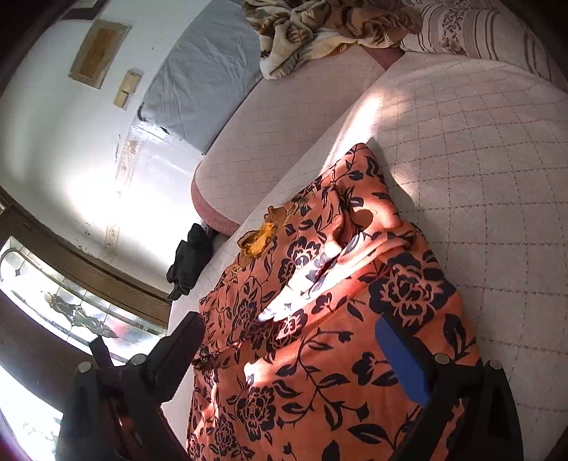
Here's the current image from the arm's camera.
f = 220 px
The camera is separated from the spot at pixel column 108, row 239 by 102.8 cm.
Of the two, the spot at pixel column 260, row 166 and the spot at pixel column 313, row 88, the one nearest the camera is the spot at pixel column 313, row 88.
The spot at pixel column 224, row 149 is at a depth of 55.8 cm.
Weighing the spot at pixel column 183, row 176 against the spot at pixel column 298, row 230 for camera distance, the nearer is the spot at pixel column 298, row 230.
